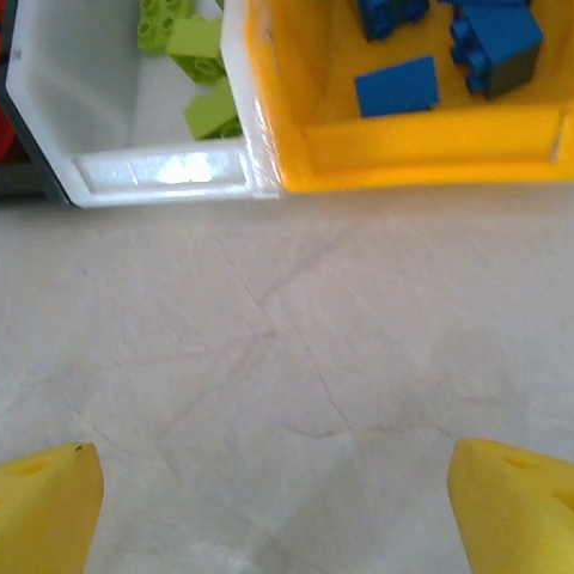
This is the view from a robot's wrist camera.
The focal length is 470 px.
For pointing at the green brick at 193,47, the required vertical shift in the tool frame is up.
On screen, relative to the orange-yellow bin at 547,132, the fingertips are lower.
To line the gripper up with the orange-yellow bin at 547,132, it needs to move 10 cm to the right.
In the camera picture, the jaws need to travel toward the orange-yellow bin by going up.
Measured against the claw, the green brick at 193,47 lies left.
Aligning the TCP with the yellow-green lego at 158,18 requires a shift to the left.
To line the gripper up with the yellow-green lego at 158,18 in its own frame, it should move 7 cm to the left and 9 cm up.
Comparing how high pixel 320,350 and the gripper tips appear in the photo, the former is higher.
